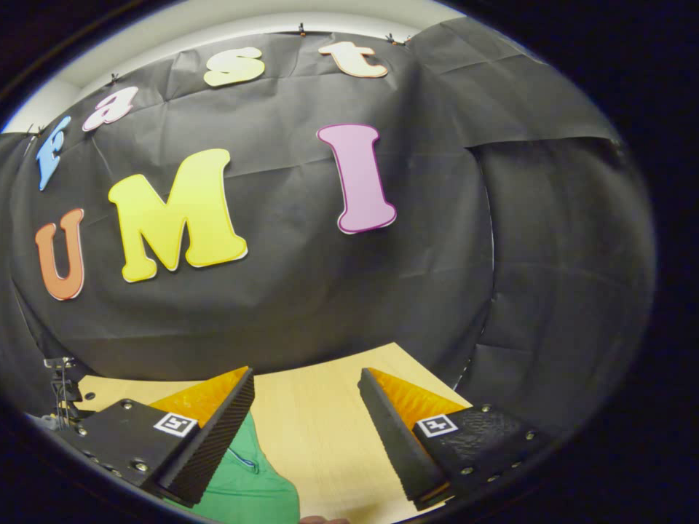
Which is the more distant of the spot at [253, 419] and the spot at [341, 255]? spot at [341, 255]
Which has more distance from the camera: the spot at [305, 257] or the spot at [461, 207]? spot at [461, 207]
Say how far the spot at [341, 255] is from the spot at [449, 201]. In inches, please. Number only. 14.8
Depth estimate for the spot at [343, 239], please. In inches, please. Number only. 21.5
